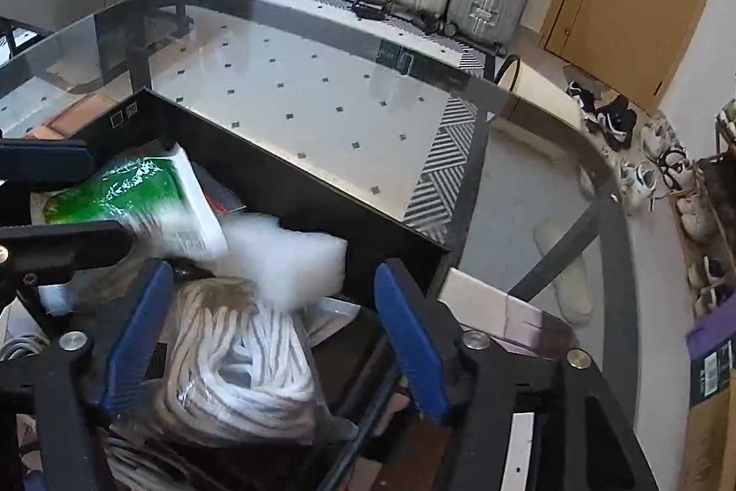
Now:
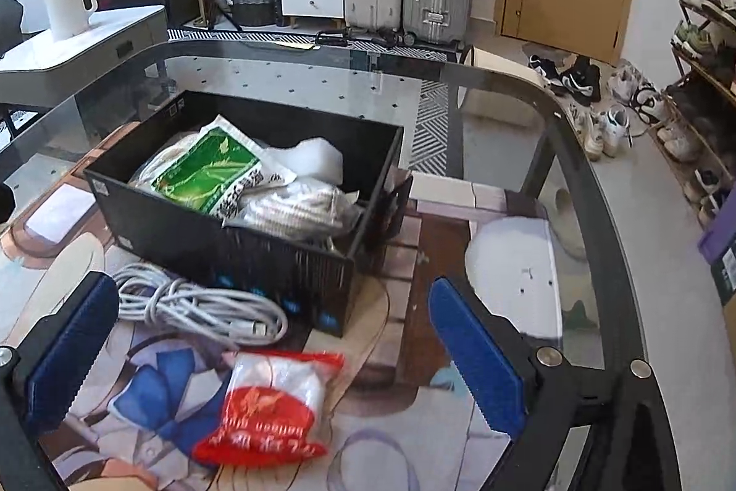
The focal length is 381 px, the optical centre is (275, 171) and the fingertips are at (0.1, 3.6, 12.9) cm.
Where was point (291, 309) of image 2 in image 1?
[210, 472]
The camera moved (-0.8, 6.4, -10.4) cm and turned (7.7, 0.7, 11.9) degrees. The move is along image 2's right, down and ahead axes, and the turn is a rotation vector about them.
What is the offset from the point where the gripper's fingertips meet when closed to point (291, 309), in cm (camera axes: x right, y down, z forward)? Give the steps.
In image 1: (210, 472)
Lens distortion: too large to triangulate
Depth by eye ~ 20.2 cm
Right of the camera ~ 0.9 cm
Down from the camera ~ 7.6 cm
Offset = (right, down, depth) - fingertips = (0.9, 7.6, 20.2) - (0.1, 3.6, 12.9) = (0.8, 4.0, 7.3) cm
Between the fingers? no
